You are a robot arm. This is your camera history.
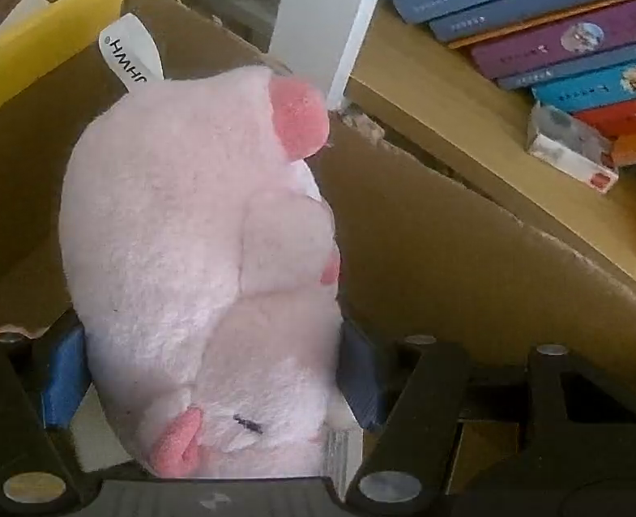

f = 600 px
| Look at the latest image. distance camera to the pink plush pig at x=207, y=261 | 11 centimetres |
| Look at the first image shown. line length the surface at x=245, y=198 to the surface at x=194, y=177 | 1 centimetre |
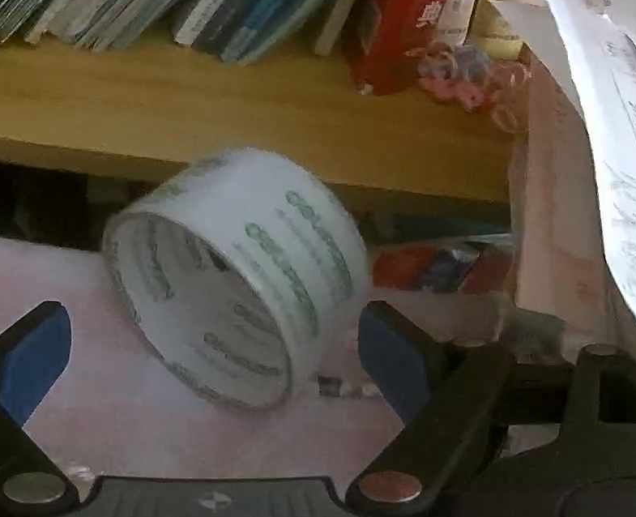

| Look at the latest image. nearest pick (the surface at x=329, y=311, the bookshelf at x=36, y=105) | the surface at x=329, y=311 |
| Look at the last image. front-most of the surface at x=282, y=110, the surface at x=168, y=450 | the surface at x=168, y=450 |
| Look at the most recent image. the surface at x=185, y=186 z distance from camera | 18 centimetres |
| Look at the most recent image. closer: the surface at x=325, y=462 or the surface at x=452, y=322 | the surface at x=325, y=462 |
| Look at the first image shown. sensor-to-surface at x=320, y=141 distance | 12 centimetres |
